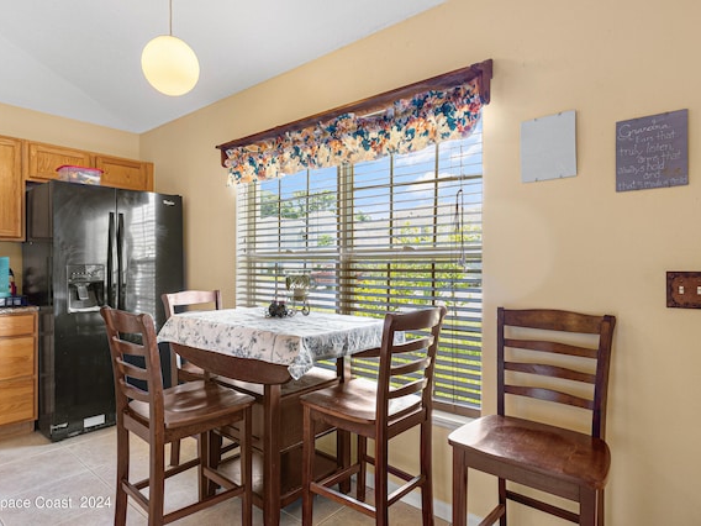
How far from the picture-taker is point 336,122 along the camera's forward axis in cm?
250

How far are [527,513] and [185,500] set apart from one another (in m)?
1.68

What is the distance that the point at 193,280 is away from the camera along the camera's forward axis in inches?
142

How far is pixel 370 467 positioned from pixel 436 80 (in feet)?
6.85

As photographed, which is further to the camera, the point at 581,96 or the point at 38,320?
the point at 38,320

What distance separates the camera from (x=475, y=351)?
83.0 inches

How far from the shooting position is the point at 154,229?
11.1 feet

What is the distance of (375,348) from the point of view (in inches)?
82.8

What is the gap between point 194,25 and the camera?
270 cm

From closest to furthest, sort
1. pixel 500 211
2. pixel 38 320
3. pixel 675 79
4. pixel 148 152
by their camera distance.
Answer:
pixel 675 79
pixel 500 211
pixel 38 320
pixel 148 152

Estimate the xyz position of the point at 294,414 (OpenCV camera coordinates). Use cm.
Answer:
(-28, 75, 213)

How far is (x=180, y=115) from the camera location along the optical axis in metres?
3.69

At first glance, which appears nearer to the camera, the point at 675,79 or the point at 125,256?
the point at 675,79

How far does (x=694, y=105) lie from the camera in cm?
158

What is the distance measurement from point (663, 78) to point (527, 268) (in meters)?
0.85

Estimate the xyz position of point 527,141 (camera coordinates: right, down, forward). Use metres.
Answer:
(0.78, -0.54, 1.93)

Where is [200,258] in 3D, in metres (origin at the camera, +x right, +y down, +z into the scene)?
(-1.24, -0.04, 3.53)

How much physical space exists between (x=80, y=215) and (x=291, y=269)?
156cm

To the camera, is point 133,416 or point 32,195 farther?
point 32,195

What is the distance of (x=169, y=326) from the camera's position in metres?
2.13

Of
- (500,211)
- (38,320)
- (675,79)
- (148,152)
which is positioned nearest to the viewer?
(675,79)

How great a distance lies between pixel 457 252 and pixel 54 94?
11.5ft

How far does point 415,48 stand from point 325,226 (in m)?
1.13
